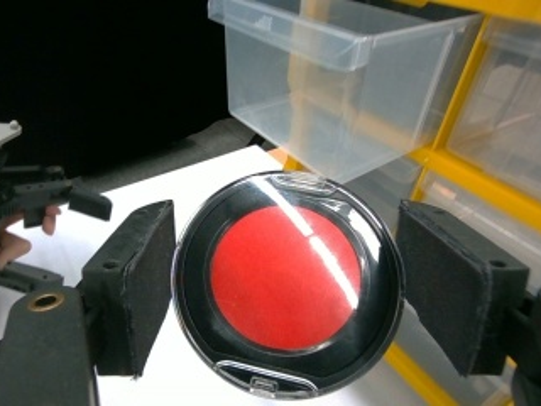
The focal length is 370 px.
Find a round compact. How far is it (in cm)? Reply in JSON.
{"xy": [288, 274], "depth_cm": 8.0}
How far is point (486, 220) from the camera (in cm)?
22.7
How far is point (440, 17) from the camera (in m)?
0.21
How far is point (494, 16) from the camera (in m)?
0.19
